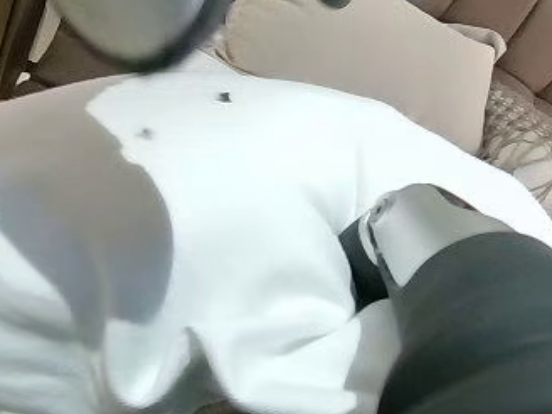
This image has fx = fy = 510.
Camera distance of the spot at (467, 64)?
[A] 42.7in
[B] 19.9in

A

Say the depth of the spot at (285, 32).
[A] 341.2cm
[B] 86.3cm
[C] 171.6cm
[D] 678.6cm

B

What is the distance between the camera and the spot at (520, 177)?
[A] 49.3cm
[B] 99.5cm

B

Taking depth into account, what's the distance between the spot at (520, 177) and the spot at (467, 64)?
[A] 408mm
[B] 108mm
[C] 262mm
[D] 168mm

C

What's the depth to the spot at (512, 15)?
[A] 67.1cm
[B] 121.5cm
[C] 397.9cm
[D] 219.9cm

B

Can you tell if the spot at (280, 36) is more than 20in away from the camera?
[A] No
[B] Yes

B

